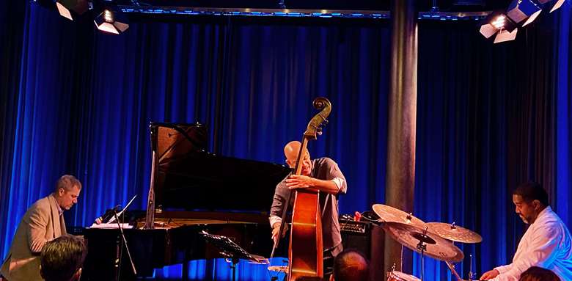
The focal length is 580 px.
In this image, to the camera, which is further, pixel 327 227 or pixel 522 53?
pixel 522 53

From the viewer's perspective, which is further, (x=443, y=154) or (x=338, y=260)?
(x=443, y=154)

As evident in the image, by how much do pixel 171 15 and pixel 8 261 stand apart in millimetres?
4637

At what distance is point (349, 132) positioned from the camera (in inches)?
324

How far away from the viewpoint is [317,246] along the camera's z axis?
3.53 metres

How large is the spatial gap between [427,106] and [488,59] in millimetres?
1047

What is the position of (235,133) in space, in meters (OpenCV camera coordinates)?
(-0.72, -0.10, 8.28)

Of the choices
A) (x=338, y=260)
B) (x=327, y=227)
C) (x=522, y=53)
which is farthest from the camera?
(x=522, y=53)

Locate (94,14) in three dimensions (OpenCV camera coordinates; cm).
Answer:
(-270, -178, 820)

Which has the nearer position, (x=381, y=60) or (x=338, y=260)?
(x=338, y=260)

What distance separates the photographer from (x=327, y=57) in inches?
328

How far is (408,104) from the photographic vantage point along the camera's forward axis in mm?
6738

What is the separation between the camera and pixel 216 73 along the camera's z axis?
27.2 feet

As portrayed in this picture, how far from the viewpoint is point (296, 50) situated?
8.38m

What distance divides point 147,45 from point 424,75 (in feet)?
13.2

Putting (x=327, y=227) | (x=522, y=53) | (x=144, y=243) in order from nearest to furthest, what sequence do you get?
(x=327, y=227)
(x=144, y=243)
(x=522, y=53)

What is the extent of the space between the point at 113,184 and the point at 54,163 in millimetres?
867

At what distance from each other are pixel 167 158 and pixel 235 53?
103 inches

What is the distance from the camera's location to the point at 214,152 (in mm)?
8156

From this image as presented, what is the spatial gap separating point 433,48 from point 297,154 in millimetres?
4816

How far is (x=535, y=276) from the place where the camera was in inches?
86.9

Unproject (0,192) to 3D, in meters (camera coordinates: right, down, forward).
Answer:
(-3.14, 0.57, 6.38)

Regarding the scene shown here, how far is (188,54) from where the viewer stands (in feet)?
27.6
